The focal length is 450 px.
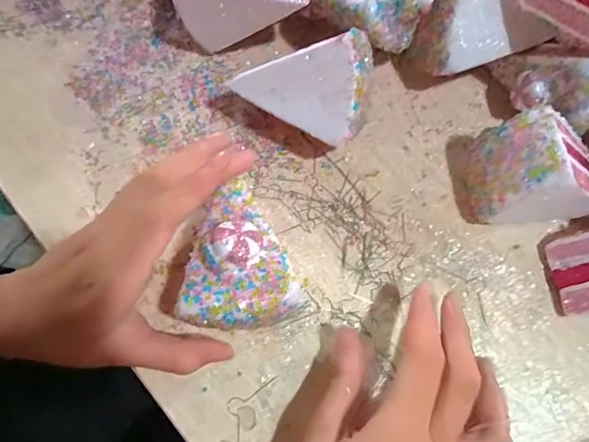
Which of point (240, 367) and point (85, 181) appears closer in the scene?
point (240, 367)

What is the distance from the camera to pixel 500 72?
12.76 inches

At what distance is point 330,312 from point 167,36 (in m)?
0.235

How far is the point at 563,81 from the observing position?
0.927 feet

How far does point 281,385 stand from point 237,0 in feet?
0.782

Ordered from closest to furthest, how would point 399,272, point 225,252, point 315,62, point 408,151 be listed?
point 225,252
point 315,62
point 399,272
point 408,151

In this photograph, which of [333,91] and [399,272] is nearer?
[333,91]

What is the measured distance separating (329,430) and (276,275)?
0.081 m

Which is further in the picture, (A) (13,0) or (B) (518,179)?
(A) (13,0)

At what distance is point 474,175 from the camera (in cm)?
29.2

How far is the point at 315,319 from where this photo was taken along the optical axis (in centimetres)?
27.6

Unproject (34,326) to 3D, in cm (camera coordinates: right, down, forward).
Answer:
(-13.9, 5.6, 23.9)

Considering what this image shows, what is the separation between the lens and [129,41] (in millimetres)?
335

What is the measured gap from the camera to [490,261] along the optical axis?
0.958ft

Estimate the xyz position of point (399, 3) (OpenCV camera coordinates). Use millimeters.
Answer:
(64, -134, 277)

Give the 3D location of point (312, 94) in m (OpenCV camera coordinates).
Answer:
(0.010, -0.075, 0.264)

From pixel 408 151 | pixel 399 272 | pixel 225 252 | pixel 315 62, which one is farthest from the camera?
pixel 408 151

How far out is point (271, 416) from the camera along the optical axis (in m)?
0.258

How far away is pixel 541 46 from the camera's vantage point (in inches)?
11.98

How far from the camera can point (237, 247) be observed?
0.221 metres

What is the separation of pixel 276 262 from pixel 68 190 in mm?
160

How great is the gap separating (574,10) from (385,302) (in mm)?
201

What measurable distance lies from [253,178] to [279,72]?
72mm
